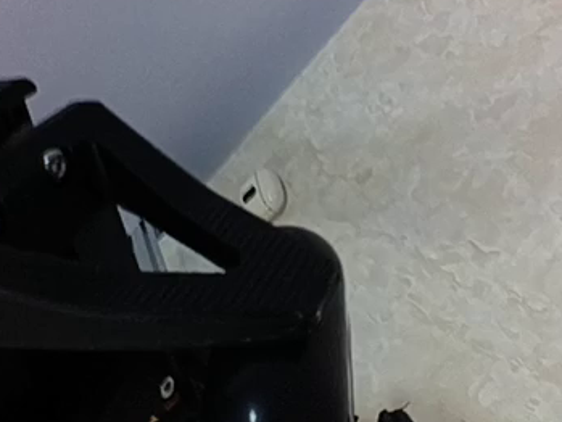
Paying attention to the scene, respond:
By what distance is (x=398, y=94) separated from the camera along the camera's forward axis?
0.48 metres

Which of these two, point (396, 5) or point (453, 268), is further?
point (396, 5)

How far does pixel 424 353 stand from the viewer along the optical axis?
1.207ft

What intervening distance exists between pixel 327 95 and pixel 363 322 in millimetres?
243

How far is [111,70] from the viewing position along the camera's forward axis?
56.0cm

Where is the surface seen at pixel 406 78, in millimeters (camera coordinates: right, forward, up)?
(115, 482, 120)

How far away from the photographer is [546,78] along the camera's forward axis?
1.241 feet

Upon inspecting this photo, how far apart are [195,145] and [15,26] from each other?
258mm

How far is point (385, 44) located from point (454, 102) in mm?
120

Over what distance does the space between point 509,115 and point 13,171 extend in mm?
374

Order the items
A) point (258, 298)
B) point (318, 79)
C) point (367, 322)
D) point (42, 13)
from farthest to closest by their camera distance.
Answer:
1. point (318, 79)
2. point (42, 13)
3. point (367, 322)
4. point (258, 298)

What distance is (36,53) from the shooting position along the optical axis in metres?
0.52

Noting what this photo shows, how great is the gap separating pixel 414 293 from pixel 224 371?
12.74 inches

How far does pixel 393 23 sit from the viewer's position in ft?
1.71

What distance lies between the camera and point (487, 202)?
37.9 centimetres

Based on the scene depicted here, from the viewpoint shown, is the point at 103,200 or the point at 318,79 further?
the point at 318,79

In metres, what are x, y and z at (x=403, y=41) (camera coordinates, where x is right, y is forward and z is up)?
(0.119, 0.503, 0.163)

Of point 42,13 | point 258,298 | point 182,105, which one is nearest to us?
point 258,298

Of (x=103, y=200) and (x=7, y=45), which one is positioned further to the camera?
(x=7, y=45)

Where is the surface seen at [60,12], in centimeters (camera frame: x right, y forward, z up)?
(-22.6, 50.1, 19.8)

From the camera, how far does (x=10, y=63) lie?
20.07 inches

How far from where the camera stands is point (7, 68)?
0.51 m

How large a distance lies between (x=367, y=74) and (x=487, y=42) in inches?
5.04
